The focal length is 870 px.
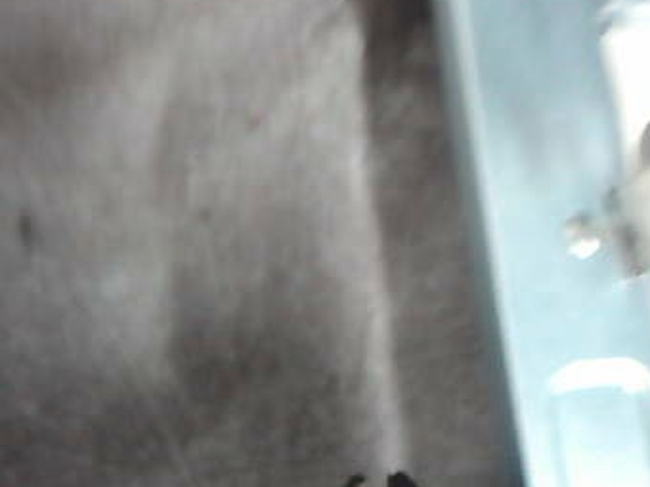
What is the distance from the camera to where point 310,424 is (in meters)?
0.150

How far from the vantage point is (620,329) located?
129 mm

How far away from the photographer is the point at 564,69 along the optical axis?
0.457ft

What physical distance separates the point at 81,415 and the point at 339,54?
0.276ft

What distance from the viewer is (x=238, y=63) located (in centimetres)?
16.3

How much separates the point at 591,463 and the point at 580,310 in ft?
0.073

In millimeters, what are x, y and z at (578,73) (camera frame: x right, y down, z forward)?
(41, -28, 140)

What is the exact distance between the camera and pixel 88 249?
143 mm

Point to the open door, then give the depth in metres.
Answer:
[520,216], 0.127 metres

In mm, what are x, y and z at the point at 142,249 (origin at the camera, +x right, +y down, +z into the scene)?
(-30, 1, 147)

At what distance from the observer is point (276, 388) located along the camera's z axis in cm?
14.9

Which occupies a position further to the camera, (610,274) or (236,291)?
(236,291)

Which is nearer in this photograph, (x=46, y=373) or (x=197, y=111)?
(x=46, y=373)

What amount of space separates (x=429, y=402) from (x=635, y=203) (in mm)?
53

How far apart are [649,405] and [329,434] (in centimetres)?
5.4

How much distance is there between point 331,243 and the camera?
0.529 feet

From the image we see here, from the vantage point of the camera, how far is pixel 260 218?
0.514 ft
